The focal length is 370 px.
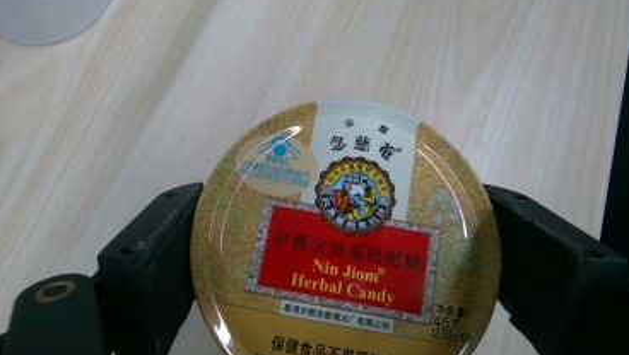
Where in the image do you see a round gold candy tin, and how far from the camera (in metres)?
(346, 241), 0.079 metres

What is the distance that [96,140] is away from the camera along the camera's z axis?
148 mm

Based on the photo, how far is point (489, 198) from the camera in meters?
0.090

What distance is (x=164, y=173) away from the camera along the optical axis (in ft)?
0.480

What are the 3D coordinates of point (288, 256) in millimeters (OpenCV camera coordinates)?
(-6, 17, 79)

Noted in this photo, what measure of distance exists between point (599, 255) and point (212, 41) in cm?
15.6

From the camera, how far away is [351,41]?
0.169 m

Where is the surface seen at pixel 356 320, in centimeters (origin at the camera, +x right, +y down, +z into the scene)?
(0.9, 3.0, 7.6)

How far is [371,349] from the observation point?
75mm

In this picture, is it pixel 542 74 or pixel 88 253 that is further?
pixel 542 74

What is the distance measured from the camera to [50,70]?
0.510 feet

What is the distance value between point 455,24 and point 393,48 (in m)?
0.033

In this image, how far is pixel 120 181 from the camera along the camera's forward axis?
144 millimetres

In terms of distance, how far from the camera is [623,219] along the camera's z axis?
0.793ft

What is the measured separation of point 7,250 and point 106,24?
102 mm

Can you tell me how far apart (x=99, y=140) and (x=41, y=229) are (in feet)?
0.131

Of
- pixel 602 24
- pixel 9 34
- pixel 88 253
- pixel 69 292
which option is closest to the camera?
pixel 69 292

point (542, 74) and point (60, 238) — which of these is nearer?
point (60, 238)
